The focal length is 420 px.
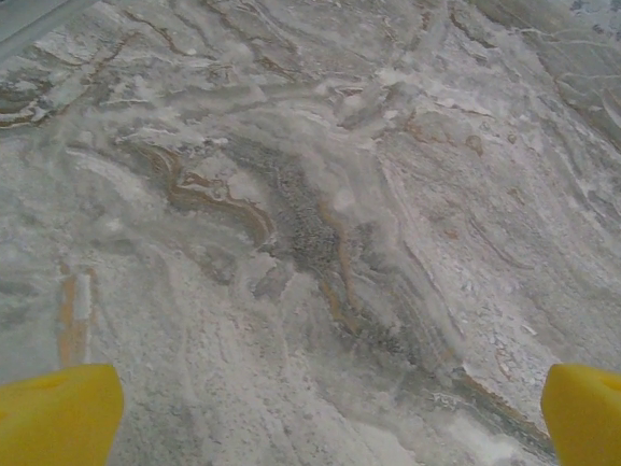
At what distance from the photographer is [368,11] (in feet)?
0.994

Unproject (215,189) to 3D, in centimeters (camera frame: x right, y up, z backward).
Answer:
(-4.7, 2.1, -21.2)

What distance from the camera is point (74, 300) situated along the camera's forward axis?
0.575 ft

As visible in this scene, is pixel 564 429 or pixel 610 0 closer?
pixel 564 429

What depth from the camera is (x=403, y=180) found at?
0.246m

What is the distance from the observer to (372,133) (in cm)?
25.4

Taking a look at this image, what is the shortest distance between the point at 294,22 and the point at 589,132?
0.236 metres

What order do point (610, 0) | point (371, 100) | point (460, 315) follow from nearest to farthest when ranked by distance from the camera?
point (460, 315), point (371, 100), point (610, 0)

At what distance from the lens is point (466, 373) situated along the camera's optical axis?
0.206 meters

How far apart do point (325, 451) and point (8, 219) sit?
166 mm

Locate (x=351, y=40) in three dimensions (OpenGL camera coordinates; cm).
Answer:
(2.8, 13.1, -28.5)

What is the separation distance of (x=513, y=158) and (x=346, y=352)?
0.181 metres

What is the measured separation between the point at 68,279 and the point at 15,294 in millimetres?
19

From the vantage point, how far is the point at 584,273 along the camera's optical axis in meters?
0.253

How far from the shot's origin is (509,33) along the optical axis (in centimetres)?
34.0

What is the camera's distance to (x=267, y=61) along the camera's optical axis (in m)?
0.257

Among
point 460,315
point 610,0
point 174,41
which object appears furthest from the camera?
point 610,0

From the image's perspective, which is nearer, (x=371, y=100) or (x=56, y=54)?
(x=56, y=54)

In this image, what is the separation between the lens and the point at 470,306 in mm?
222

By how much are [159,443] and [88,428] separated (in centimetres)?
8.8

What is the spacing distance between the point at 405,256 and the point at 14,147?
19.5 centimetres

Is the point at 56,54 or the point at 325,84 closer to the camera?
the point at 56,54

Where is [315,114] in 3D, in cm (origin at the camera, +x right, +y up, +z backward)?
(0.3, 7.0, -24.9)
